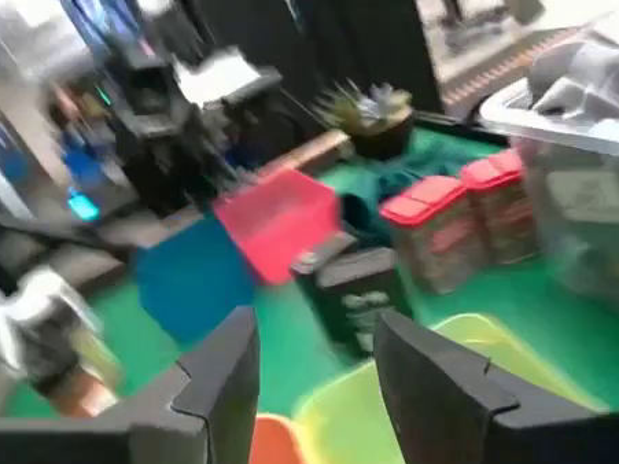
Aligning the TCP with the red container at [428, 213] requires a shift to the right.
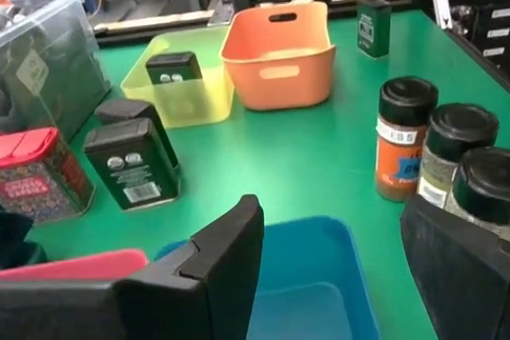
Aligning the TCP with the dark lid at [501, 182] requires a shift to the right.
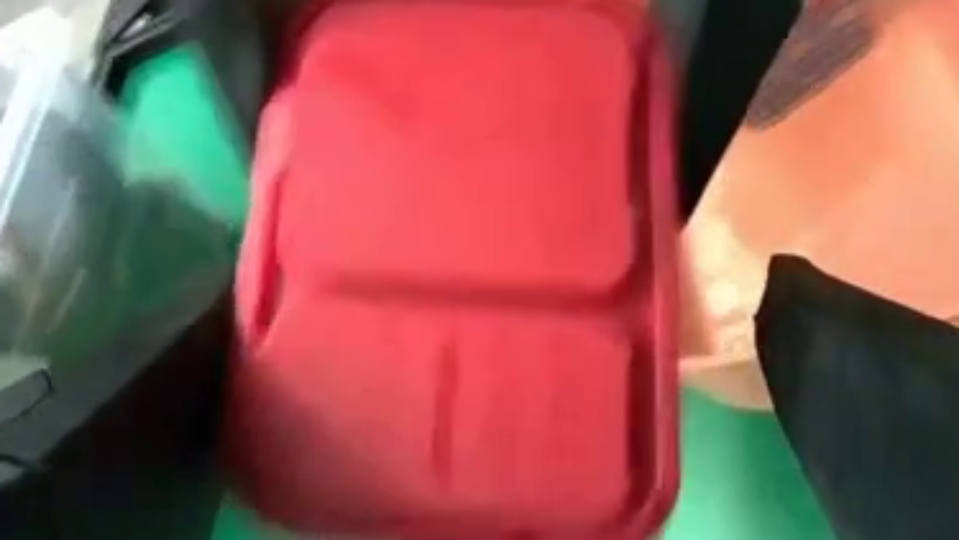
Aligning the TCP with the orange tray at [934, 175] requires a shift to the right.
